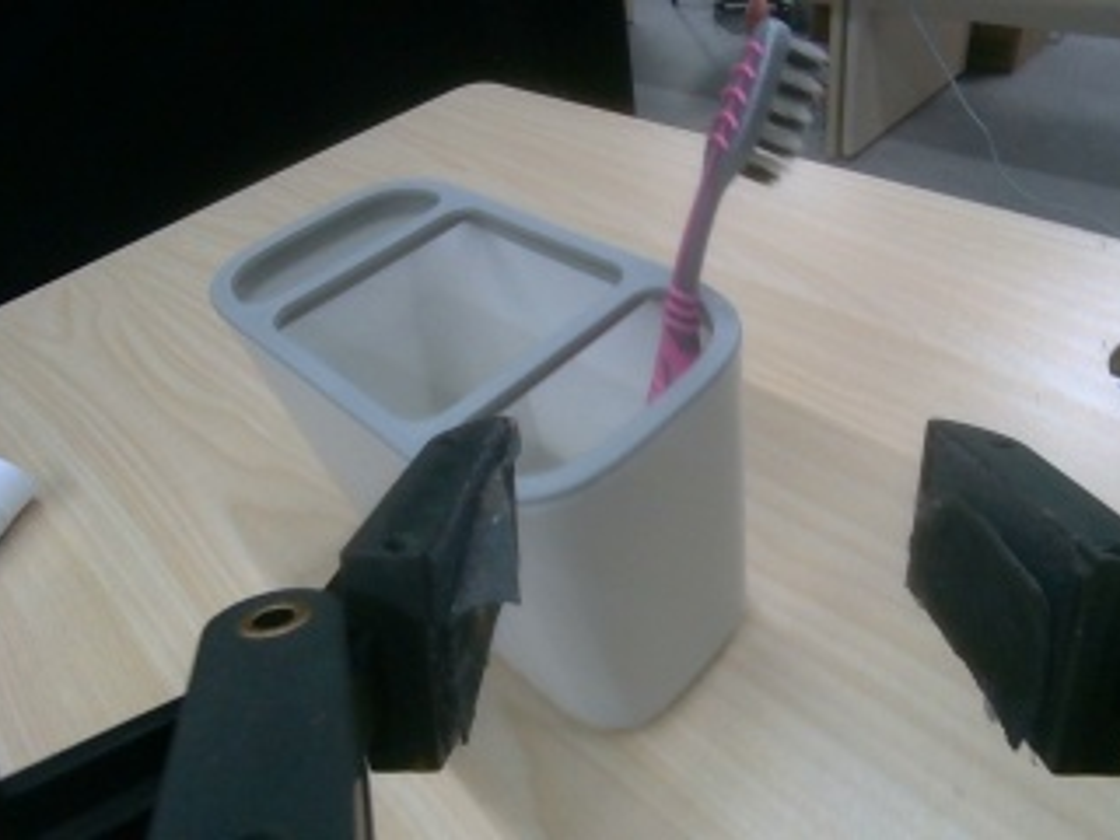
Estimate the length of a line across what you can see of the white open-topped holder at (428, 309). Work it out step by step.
Real size ≈ 17.7 cm
Opposite edges: (347, 199), (741, 612)
Size in the image = √((741 − 347)² + (612 − 199)²) = 571 px
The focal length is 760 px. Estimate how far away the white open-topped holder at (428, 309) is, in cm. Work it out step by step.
Distance = focal length × real size / size in the image = 760 × 17.7 / 571 = 23.6 cm
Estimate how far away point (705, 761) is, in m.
0.215
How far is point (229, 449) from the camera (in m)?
0.334
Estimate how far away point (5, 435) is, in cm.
36.1
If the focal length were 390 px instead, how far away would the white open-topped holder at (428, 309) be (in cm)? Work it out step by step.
Distance = focal length × real size / size in the image = 390 × 17.7 / 571 = 12.1 cm
